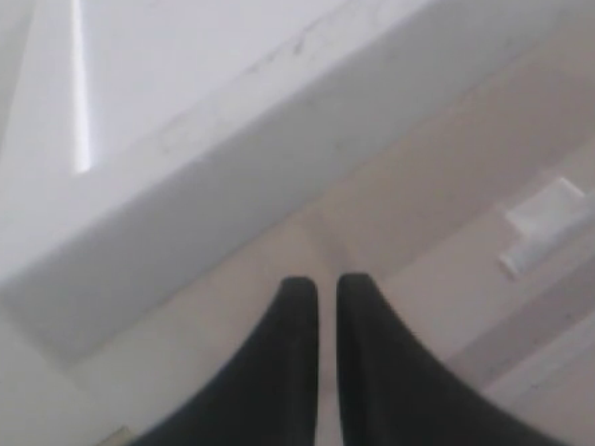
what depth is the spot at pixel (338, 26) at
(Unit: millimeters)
approx. 109 mm
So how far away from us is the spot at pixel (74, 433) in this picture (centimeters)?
approx. 44.1 cm
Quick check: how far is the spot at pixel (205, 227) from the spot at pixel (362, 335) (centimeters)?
approx. 3.4 cm
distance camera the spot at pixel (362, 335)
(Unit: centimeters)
approx. 9.1 cm
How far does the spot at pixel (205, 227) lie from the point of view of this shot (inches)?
approx. 4.3 in
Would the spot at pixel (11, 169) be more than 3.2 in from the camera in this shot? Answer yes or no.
yes
